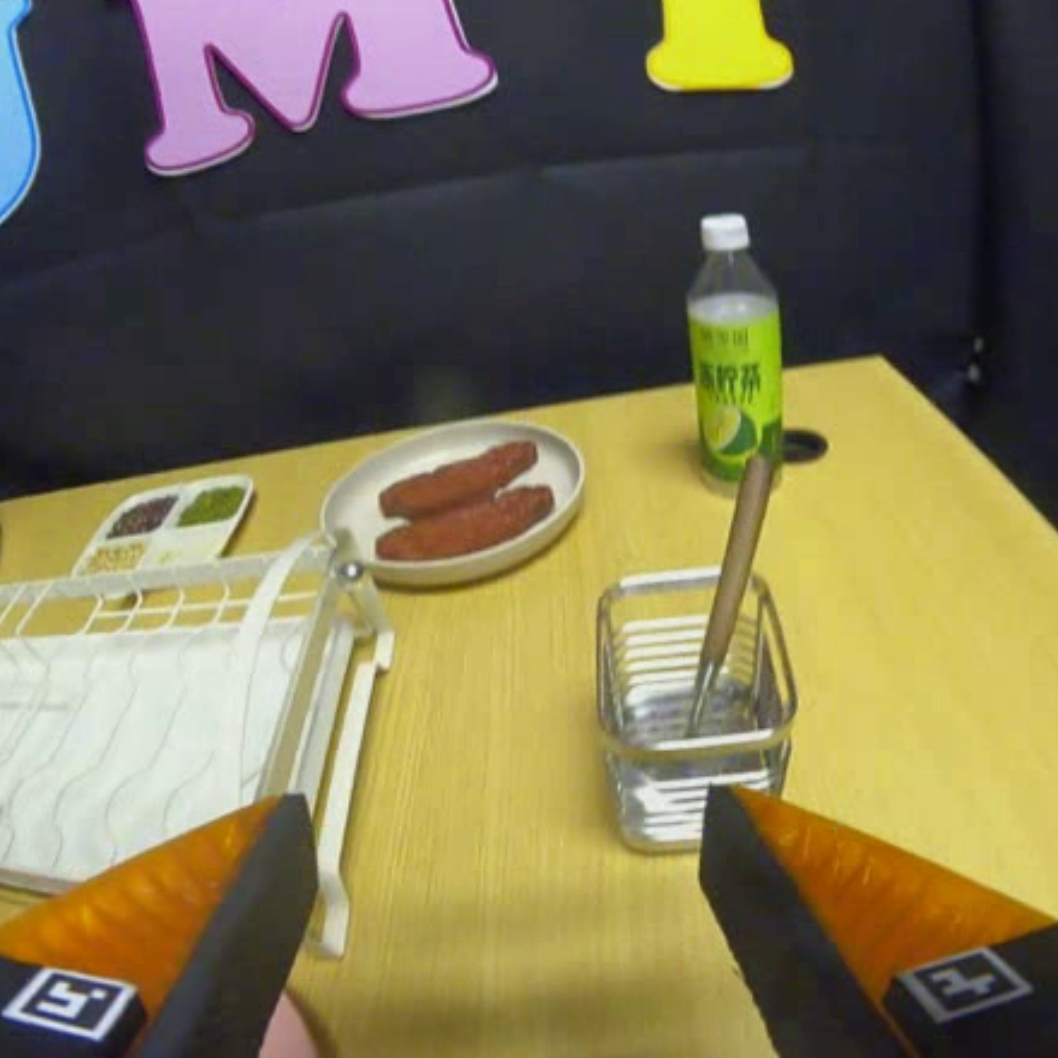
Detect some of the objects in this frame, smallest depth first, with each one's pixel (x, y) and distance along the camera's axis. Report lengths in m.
wire utensil basket: [664, 770]; 0.300 m
green plastic bottle: [734, 323]; 0.469 m
brown sausage: [474, 527]; 0.550 m
brown sausage: [474, 479]; 0.605 m
white round plate: [349, 508]; 0.607 m
white divided sauce dish: [179, 522]; 0.641 m

